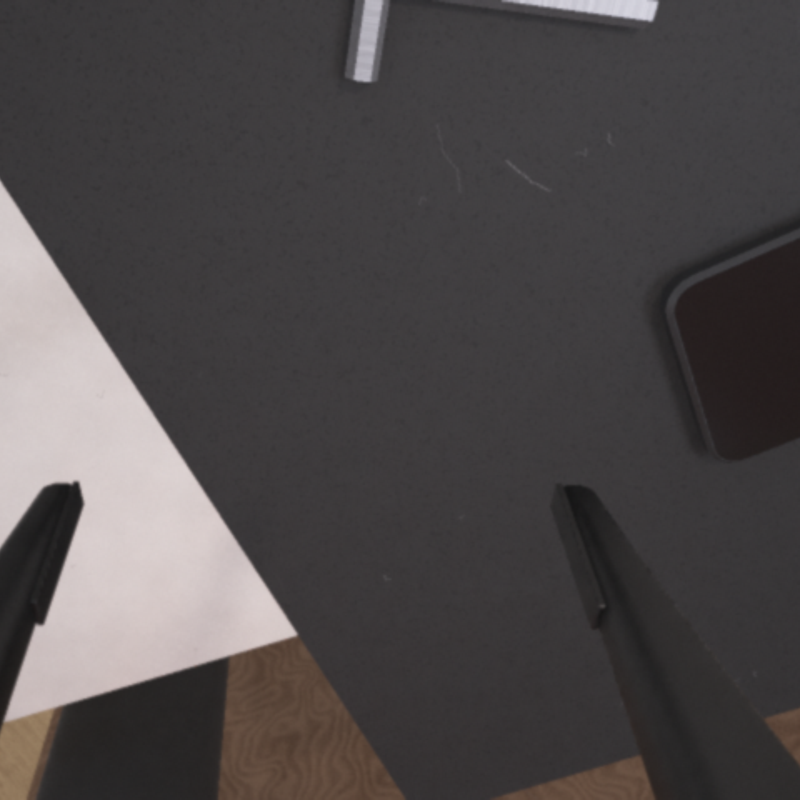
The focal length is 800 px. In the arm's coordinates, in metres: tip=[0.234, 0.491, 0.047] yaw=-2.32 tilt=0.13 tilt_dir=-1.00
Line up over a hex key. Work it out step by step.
Hex key: pixel (585, 10)
Going straight down, the gripper lands at: (303, 238)
Error right in the picture ~ 0.074 m
Error up in the picture ~ 0.063 m
Picture right, in the arm's axes = (cos(yaw), sin(yaw)) = (cos(-2.32), sin(-2.32)) = (-0.681, -0.732)
Picture up, in the arm's axes = (-sin(yaw), cos(yaw)) = (0.732, -0.681)
Move = error right * picture right + error up * picture up = 0.074 * (-0.681, -0.732) + 0.063 * (0.732, -0.681) = (-0.004, -0.097) m
New position = tip + move = (0.234, 0.491) + (-0.004, -0.097) = (0.230, 0.394) m
Distance to move = sqrt((-0.004)**2 + (-0.097)**2) = 0.097 m
Lined up before the move (within 0.02 m)? 0.097 >= 0.02, so no
